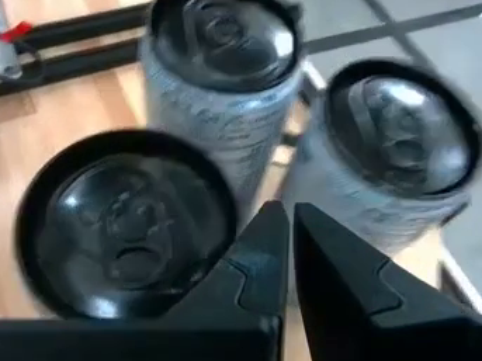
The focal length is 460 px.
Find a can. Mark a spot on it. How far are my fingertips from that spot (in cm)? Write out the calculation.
Where the fingertips would meet: pixel (300, 225), depth ~ 10.9 cm
Can: pixel (222, 38), depth ~ 15.2 cm
Forward = object depth - fingertip depth = 15.2 - 10.9 = 4.3 cm
Right of the fingertips ~ -2.2 cm
Down from the fingertips ~ -5.5 cm
Distance = sqrt(forward**2 + right**2 + down**2) = sqrt(4.3**2 + (-2.2)**2 + (-5.5)**2) = 7.3 cm
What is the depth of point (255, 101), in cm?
14.3
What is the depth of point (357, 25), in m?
1.863
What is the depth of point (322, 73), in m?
1.678
